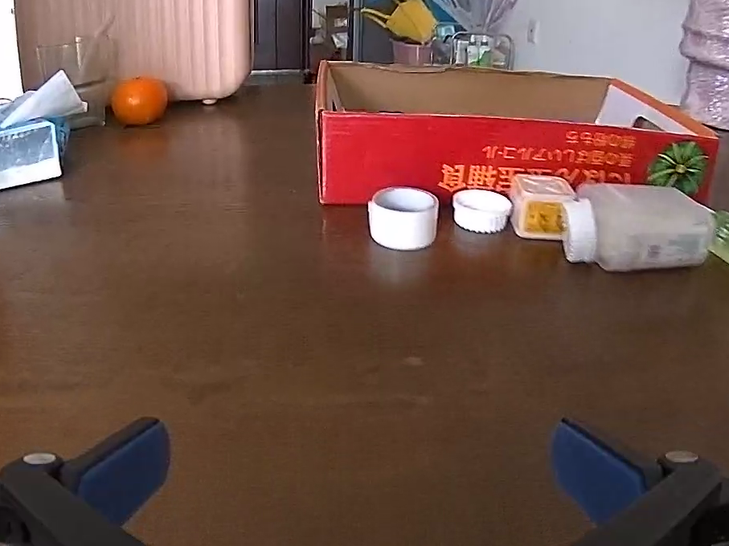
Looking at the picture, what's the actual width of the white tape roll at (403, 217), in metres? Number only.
0.043
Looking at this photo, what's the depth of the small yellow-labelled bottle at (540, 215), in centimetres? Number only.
38.8
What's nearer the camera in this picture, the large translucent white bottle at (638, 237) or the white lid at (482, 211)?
large translucent white bottle
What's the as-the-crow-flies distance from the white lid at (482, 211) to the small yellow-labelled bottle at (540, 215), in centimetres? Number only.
4.0
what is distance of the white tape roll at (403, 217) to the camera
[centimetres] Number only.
36.8
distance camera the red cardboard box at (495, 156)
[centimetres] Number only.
42.0
